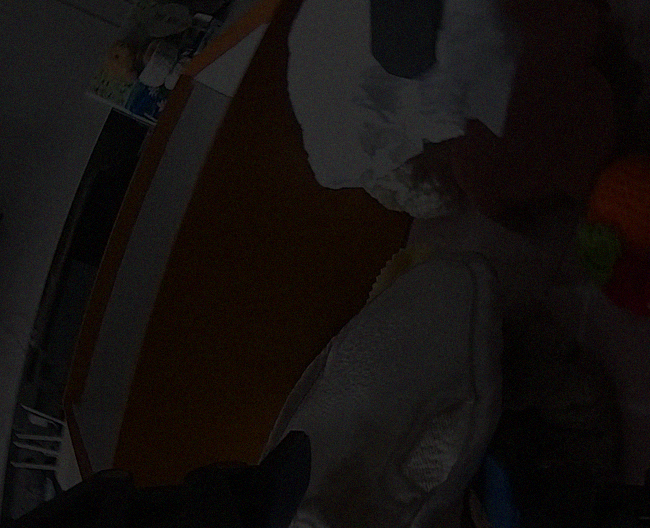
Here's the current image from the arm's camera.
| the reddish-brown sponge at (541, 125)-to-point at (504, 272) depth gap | 3.5 cm |
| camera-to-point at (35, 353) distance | 145.0 cm |
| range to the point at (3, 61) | 132.0 cm |
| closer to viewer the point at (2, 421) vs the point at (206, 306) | the point at (206, 306) |
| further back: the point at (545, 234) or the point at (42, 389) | the point at (42, 389) |
